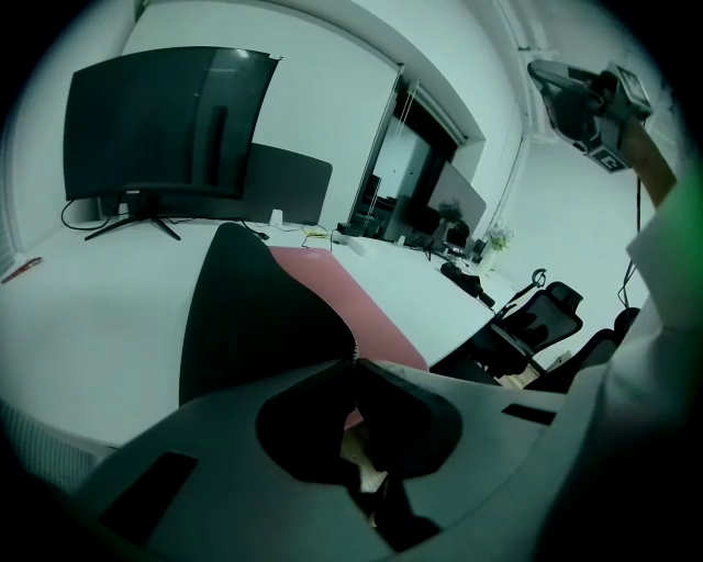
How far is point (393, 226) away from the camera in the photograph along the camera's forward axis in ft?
2.708

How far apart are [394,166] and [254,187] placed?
99.1 cm

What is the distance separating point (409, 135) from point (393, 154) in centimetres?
20.7

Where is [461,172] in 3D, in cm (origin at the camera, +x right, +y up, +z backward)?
(95.0, 92.5, -112.3)

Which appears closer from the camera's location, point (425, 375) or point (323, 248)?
point (425, 375)

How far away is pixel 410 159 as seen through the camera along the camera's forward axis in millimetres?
1052

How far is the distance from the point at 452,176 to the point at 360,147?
47.7cm

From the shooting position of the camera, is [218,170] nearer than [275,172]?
Yes

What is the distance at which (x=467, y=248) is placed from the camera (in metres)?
1.432

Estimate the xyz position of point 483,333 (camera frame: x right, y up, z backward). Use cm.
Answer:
(88.6, -35.5, -91.0)

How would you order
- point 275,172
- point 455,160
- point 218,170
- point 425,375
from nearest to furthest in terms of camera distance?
1. point 425,375
2. point 218,170
3. point 275,172
4. point 455,160

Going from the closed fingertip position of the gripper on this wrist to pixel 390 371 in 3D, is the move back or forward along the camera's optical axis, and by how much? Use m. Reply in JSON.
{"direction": "back", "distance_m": 0.030}

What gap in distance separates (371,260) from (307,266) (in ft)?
0.822

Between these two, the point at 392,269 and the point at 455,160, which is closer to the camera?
the point at 392,269

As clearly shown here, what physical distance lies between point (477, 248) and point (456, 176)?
1248mm

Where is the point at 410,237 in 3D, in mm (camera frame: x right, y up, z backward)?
(342, 248, -917)

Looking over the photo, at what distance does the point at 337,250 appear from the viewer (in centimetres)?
52.6

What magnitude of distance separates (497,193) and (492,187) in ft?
0.902

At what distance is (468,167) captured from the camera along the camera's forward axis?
3.503ft

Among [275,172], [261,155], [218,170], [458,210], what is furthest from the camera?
[458,210]

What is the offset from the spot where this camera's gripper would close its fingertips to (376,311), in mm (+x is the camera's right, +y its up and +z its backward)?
(38, -4, -194)

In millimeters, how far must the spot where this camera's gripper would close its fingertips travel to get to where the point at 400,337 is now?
172

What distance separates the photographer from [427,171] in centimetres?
119.6

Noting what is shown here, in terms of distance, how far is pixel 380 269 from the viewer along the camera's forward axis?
50.6 centimetres

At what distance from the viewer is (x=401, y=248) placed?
853 millimetres

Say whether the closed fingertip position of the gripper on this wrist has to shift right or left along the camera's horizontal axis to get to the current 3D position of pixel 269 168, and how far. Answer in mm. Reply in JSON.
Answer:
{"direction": "left", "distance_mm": 263}

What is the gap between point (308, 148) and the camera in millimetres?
619
